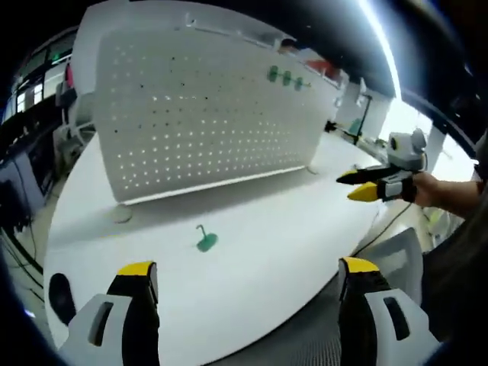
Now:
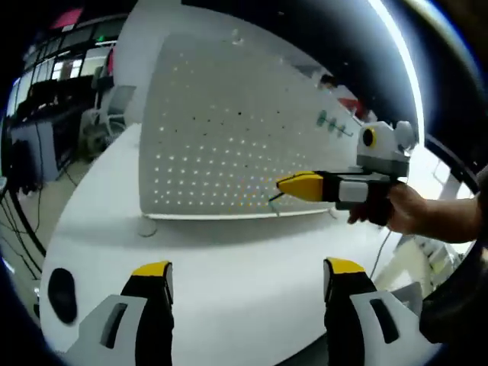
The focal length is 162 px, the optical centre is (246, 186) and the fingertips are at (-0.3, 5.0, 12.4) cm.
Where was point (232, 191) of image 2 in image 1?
[196, 161]
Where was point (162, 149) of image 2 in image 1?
[120, 137]
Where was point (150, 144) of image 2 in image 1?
[107, 135]
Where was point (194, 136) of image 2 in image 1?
[147, 116]
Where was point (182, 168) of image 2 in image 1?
[142, 149]
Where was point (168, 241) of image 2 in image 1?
[145, 221]
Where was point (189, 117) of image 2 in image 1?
[141, 101]
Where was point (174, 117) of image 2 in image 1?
[125, 104]
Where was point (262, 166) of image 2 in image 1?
[227, 139]
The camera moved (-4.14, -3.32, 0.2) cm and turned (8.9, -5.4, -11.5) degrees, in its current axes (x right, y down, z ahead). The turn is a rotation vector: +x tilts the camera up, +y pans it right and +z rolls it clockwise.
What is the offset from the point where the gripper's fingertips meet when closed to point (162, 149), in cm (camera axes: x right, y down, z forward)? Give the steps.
Same point in image 1: (120, 137)
Lens distortion: too large to triangulate
Estimated depth ≈ 25.6 cm
Right of the camera ≈ -14.9 cm
Down from the camera ≈ -6.5 cm
Offset = (right, down, depth) − fingertips = (-14.9, -6.5, 25.6) − (-0.3, 5.0, 12.4) = (-14.6, -11.5, 13.2) cm
If I closed now, would that point be between the fingertips? no
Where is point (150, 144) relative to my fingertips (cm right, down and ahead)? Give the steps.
Same point in image 1: (107, 135)
Lens distortion: too large to triangulate
Estimated depth ≈ 24.0 cm
Right of the camera ≈ -16.7 cm
Down from the camera ≈ -7.3 cm
Offset = (right, down, depth) − fingertips = (-16.7, -7.3, 24.0) − (-0.3, 5.0, 12.4) = (-16.4, -12.3, 11.6) cm
If I closed now, would that point be between the fingertips? no
